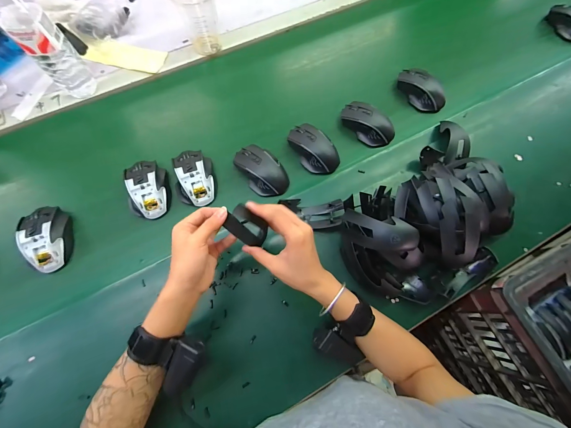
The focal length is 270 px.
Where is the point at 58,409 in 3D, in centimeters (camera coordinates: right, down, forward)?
(-33.5, 28.9, 39.8)

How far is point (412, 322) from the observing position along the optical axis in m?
0.442

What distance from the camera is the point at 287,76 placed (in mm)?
648

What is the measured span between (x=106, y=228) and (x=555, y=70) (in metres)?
1.074

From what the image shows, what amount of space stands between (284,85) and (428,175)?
39.7 cm

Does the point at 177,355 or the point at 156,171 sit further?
the point at 156,171

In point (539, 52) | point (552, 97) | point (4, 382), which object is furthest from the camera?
point (539, 52)

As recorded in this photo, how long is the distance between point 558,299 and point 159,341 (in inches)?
33.41

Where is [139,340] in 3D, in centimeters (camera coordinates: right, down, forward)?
(-17.4, 15.1, 32.1)

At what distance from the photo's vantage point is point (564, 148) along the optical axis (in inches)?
22.13

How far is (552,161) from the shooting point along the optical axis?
54.8cm

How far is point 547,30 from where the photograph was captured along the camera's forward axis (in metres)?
0.699

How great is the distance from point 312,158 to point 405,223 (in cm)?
21.9

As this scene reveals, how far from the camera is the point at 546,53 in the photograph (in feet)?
2.197

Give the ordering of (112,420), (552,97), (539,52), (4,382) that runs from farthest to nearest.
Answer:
(539,52)
(552,97)
(4,382)
(112,420)

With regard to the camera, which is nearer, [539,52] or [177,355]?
[177,355]

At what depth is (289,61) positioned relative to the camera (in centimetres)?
64.0

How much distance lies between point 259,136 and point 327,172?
0.263 metres

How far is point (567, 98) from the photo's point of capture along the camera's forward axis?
2.003 feet

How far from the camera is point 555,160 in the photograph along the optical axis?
549mm

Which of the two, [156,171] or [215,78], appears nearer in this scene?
[156,171]

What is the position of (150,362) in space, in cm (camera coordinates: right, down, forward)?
(-16.3, 18.0, 32.6)

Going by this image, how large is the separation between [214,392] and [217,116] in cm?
59.9
